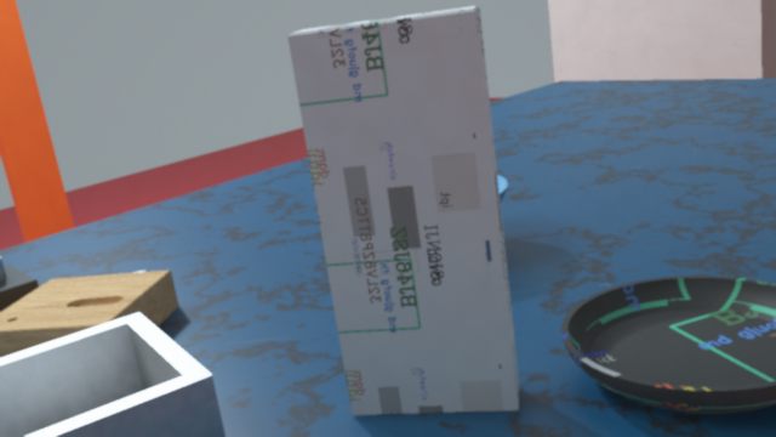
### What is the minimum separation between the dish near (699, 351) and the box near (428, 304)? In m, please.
0.018

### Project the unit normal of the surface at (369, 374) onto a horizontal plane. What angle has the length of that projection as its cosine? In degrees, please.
0

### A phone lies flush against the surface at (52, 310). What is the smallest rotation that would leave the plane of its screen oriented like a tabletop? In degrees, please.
0

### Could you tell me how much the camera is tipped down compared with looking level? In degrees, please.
16

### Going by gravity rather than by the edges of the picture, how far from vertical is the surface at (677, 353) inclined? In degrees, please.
90

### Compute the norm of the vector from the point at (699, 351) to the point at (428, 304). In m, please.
0.104

